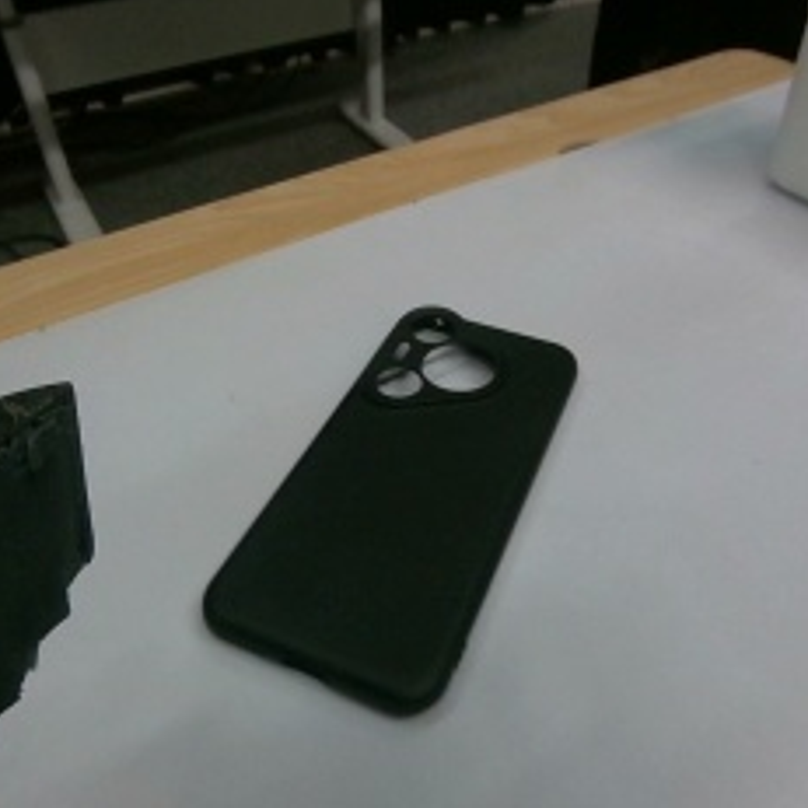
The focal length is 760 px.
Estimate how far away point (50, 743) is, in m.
0.204
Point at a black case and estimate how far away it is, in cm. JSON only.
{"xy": [400, 508], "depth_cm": 24.9}
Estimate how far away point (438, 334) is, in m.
0.322
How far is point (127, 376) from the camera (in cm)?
31.1
